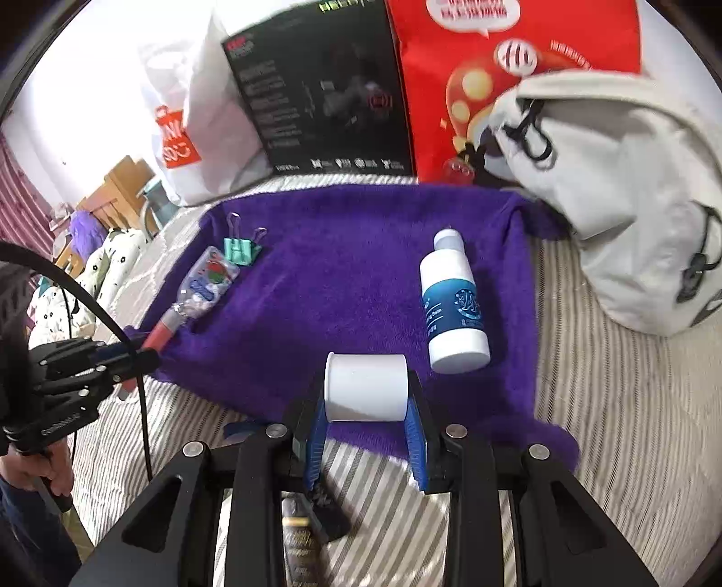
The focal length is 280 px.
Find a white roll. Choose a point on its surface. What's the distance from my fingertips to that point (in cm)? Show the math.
Where the fingertips would meet: pixel (369, 383), depth ≈ 12.9 cm
White roll: pixel (364, 388), depth ≈ 10.4 cm
Ahead = object depth - fingertip depth = 10.4 - 12.9 = -2.5 cm
Right of the fingertips ≈ -0.2 cm
Down from the fingertips ≈ -0.6 cm
Distance = √(ahead² + right² + down²) = √((-2.5)² + (-0.2)² + (-0.6)²) = 2.6 cm
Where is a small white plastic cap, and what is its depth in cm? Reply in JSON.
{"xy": [447, 239], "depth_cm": 20.2}
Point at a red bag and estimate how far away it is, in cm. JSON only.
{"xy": [465, 82], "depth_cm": 16.7}
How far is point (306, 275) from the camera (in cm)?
23.9
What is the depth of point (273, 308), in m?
0.227
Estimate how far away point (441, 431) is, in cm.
7.7
